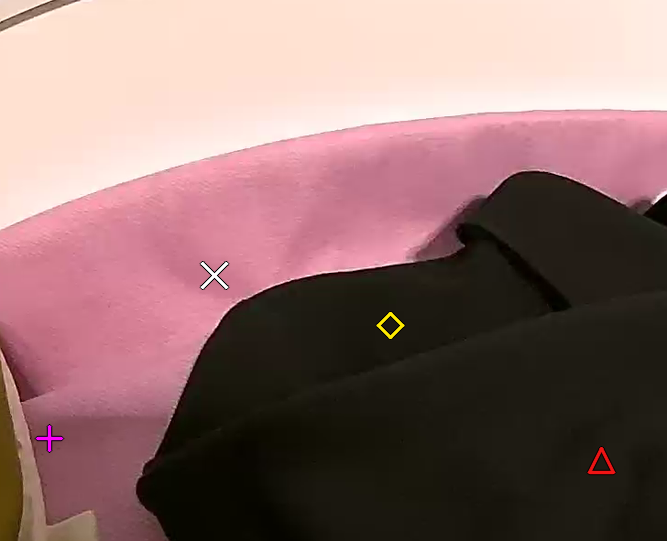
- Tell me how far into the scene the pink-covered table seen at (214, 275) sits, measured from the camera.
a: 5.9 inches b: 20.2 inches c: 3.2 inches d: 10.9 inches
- d: 10.9 inches
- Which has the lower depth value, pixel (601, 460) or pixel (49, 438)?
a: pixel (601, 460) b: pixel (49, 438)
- a: pixel (601, 460)
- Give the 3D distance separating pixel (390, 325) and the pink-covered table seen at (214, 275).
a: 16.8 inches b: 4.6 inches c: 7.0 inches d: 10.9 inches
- b: 4.6 inches
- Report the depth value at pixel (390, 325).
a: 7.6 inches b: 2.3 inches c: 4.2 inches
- a: 7.6 inches
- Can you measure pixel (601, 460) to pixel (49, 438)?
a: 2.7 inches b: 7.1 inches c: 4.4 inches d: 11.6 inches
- b: 7.1 inches
